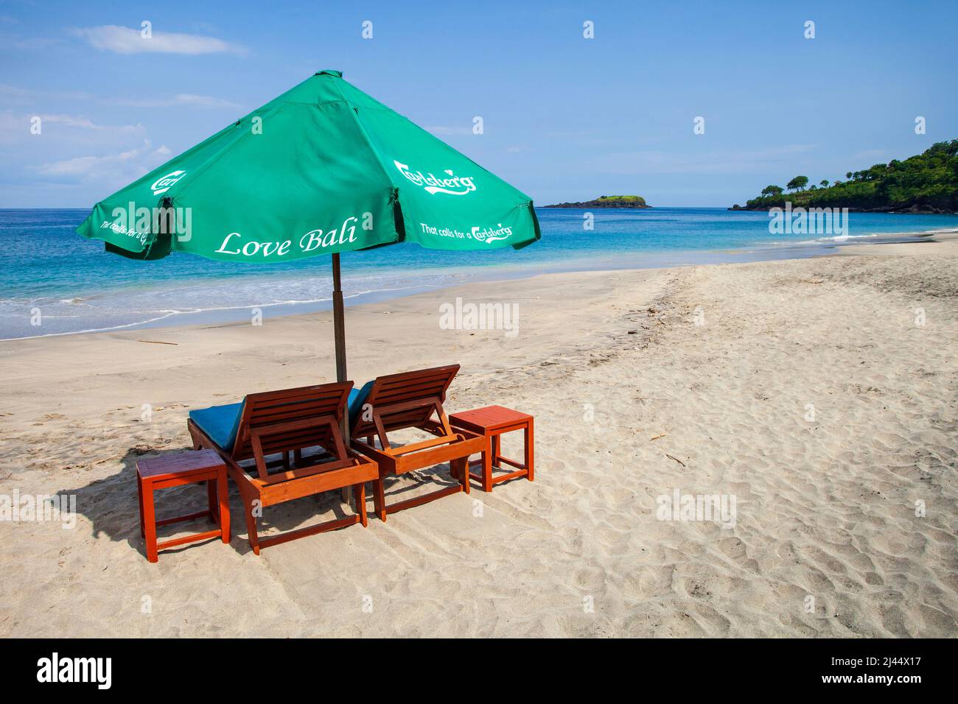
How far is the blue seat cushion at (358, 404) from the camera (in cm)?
466.8
